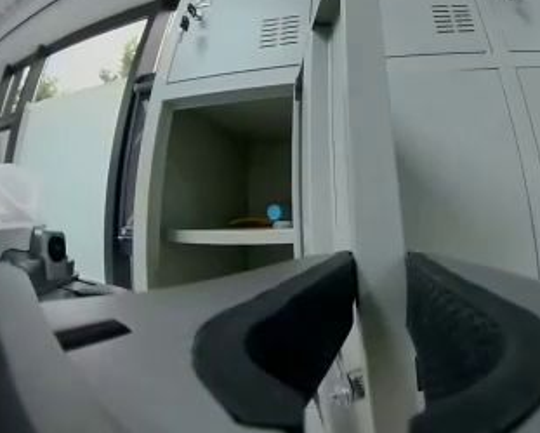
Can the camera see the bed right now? No
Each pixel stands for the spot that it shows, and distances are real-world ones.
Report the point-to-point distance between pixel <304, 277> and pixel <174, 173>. About 452 mm
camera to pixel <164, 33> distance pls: About 1495 mm
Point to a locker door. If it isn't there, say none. <365, 133>
